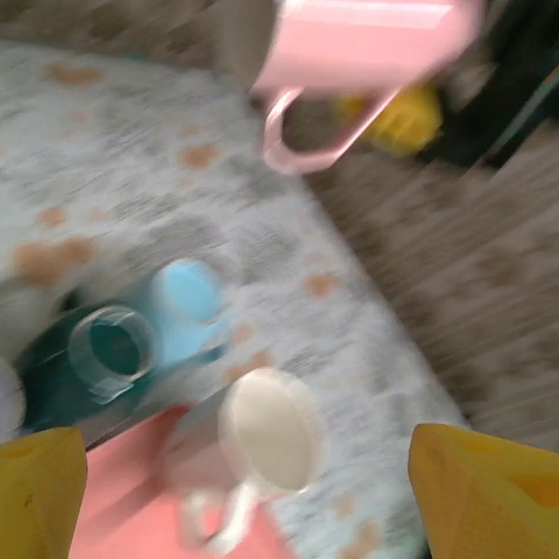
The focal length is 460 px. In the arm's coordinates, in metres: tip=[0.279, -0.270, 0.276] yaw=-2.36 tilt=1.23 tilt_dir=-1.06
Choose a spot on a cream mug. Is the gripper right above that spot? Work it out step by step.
Cream mug: at (226, 451)
Where the gripper would land: left of the picture
Gap right in the picture ≈ 0.100 m
Gap up in the picture ≈ 0.061 m
Picture right, in the arm's axes = (cos(yaw), sin(yaw)) = (cos(-2.36), sin(-2.36)) = (-0.710, -0.704)
Picture up, in the arm's axes = (-sin(yaw), cos(yaw)) = (0.704, -0.710)
Move = gap right · picture right + gap up · picture up = 0.100 · (-0.710, -0.704) + 0.061 · (0.704, -0.710) = (-0.028, -0.114) m
New position = tip + move = (0.279, -0.270) + (-0.028, -0.114) = (0.251, -0.384) m
Distance to move = √((-0.028)² + (-0.114)²) = 0.117 m
Lined up (within 0.02 m)? 0.117 ≥ 0.02, so no
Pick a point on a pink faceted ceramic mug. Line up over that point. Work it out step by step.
Pink faceted ceramic mug: at (290, 49)
Where the gripper would land: left of the picture
Gap right in the picture ≈ 0.011 m
Gap up in the picture ≈ 0.159 m
Picture right, in the arm's axes = (cos(yaw), sin(yaw)) = (cos(-2.36), sin(-2.36)) = (-0.710, -0.704)
Picture up, in the arm's axes = (-sin(yaw), cos(yaw)) = (0.704, -0.710)
Move = gap right · picture right + gap up · picture up = 0.011 · (-0.710, -0.704) + 0.159 · (0.704, -0.710) = (0.104, -0.121) m
New position = tip + move = (0.279, -0.270) + (0.104, -0.121) = (0.383, -0.391) m
Distance to move = √(0.104² + (-0.121)²) = 0.160 m
Lined up before moving (within 0.02 m)? 0.160 ≥ 0.02, so no
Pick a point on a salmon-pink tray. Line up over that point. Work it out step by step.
Salmon-pink tray: at (127, 521)
Where the gripper would land: left of the picture
Gap right in the picture ≈ 0.086 m
Gap up in the picture ≈ 0.037 m
Picture right, in the arm's axes = (cos(yaw), sin(yaw)) = (cos(-2.36), sin(-2.36)) = (-0.710, -0.704)
Picture up, in the arm's axes = (-sin(yaw), cos(yaw)) = (0.704, -0.710)
Move = gap right · picture right + gap up · picture up = 0.086 · (-0.710, -0.704) + 0.037 · (0.704, -0.710) = (-0.035, -0.087) m
New position = tip + move = (0.279, -0.270) + (-0.035, -0.087) = (0.244, -0.357) m
Distance to move = √((-0.035)² + (-0.087)²) = 0.094 m
Lined up before moving (within 0.02 m)? 0.094 ≥ 0.02, so no
